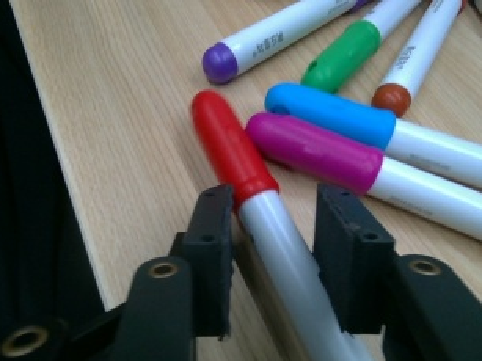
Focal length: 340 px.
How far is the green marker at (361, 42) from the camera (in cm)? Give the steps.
Actual size ≈ 1.6 cm
Opposite edges: (347, 27), (372, 53)
Size in pixels = √((372 - 347)² + (53 - 27)²) = 36 px
Depth = focal length × actual size / size in pixels = 340 × 1.6 / 36 = 15.1 cm
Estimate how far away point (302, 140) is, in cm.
12.0
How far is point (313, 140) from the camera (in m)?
0.120
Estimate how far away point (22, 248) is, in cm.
17.7
